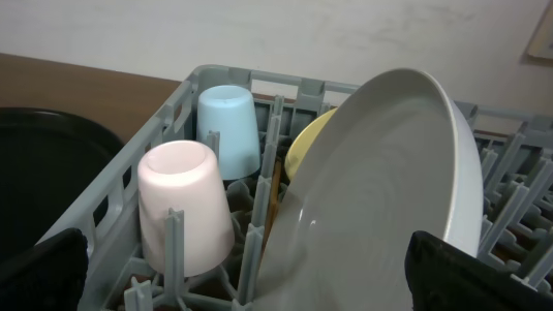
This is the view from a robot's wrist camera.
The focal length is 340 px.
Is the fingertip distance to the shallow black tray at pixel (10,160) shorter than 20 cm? No.
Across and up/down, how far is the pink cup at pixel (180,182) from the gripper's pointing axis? Left: 4.5 cm; down: 5.9 cm.
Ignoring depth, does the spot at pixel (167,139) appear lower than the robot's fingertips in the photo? No.
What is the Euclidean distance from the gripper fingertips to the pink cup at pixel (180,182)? 14.0 cm.
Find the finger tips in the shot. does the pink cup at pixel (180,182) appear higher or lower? Higher.
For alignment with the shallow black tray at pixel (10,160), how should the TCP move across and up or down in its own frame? Left: 27.4 cm; down: 12.8 cm.
